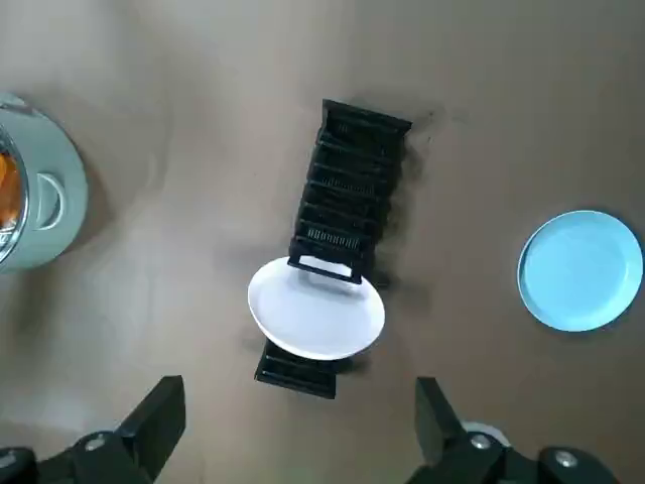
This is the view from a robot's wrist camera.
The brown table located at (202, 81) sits 576 millimetres from the camera.
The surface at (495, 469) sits 87 millimetres from the camera.
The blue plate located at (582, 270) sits 589 millimetres from the camera.
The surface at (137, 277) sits 619 millimetres from the camera.
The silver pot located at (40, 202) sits 483 millimetres from the camera.
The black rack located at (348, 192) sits 555 millimetres from the camera.
